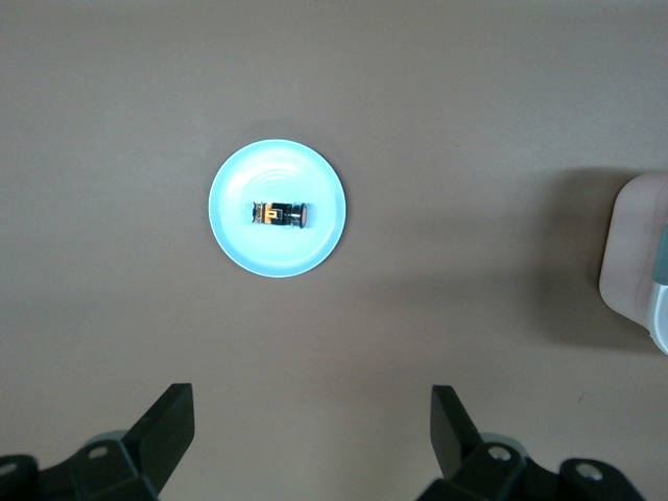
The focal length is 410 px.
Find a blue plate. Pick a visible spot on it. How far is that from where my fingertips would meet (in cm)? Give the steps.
Where the fingertips would meet: at (311, 407), depth ≈ 16.4 cm
Blue plate: at (277, 246), depth ≈ 56.6 cm
Forward = object depth − fingertip depth = 56.6 − 16.4 = 40.2 cm
Right of the fingertips ≈ -7.4 cm
Down from the fingertips ≈ -7.3 cm
Total distance = √(forward² + right² + down²) = √(40.2² + (-7.4)² + (-7.3)²) = 41.5 cm
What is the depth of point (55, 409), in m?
0.61
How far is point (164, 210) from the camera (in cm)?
56.4
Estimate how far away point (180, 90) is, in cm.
53.8
